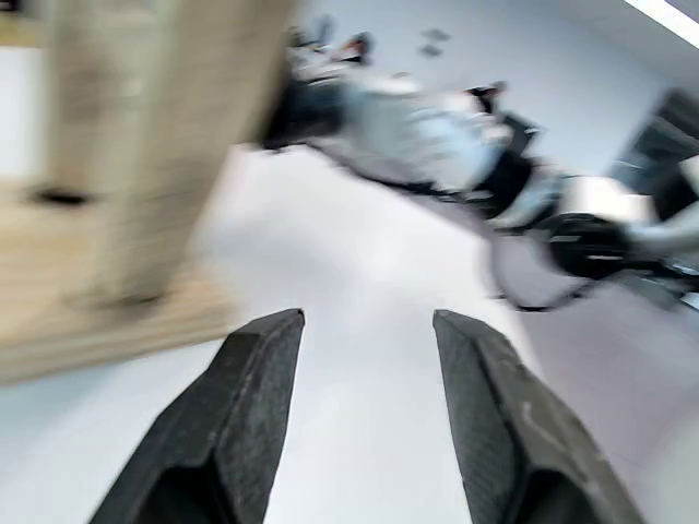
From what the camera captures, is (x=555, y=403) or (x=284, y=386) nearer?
(x=555, y=403)

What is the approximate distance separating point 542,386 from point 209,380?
0.06 metres

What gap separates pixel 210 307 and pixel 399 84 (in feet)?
0.68

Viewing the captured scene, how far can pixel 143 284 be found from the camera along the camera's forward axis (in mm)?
185

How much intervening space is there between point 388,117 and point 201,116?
0.496ft

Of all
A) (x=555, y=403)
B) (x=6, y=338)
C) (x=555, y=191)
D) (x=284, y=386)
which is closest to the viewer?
(x=555, y=403)

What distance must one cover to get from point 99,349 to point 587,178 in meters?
0.38

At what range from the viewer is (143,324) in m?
0.19

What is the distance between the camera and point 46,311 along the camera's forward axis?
0.538 feet

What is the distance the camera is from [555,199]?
0.28 m

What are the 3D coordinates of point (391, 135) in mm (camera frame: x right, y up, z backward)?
(25, 114, -250)

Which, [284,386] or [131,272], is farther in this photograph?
[131,272]

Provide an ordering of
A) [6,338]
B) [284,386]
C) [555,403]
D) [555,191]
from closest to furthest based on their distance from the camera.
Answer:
[555,403], [284,386], [6,338], [555,191]

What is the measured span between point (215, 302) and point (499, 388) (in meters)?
0.20

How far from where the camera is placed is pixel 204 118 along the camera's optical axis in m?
0.13

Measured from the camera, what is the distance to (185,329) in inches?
7.97

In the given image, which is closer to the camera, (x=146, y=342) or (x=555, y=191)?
(x=146, y=342)

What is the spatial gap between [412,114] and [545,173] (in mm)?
129

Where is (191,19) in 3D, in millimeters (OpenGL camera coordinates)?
(-55, 88, -108)

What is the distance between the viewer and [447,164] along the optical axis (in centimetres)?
26.1

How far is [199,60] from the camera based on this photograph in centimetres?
11.8

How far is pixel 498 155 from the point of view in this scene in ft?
0.88

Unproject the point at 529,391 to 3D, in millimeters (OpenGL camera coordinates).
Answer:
(31, -19, -60)
